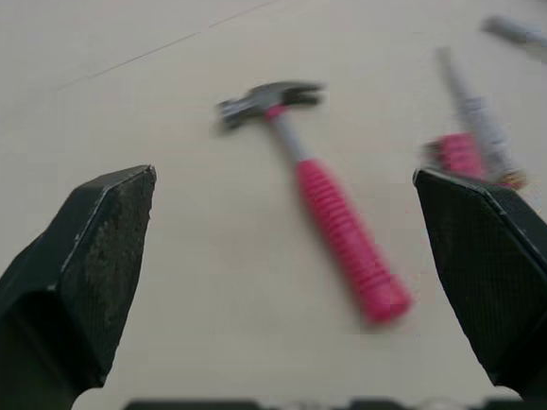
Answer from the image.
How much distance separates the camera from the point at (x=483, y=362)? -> The point at (x=483, y=362) sits about 7.2 cm away.
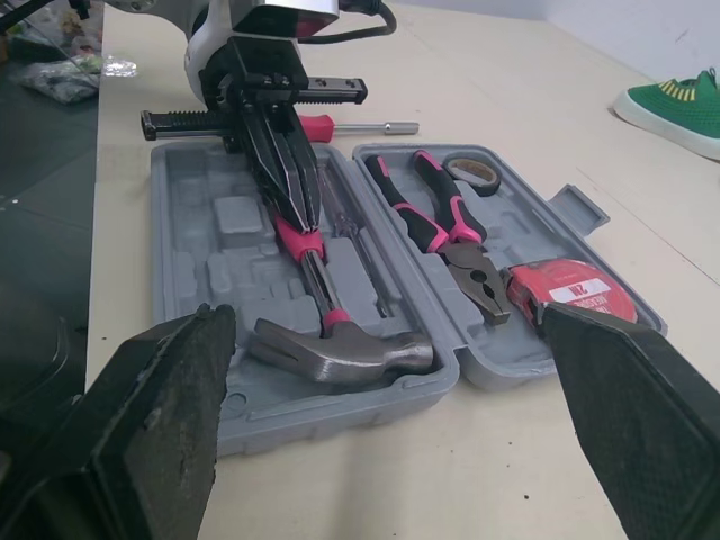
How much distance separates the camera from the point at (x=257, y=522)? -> The point at (x=257, y=522) sits about 14.7 cm away.
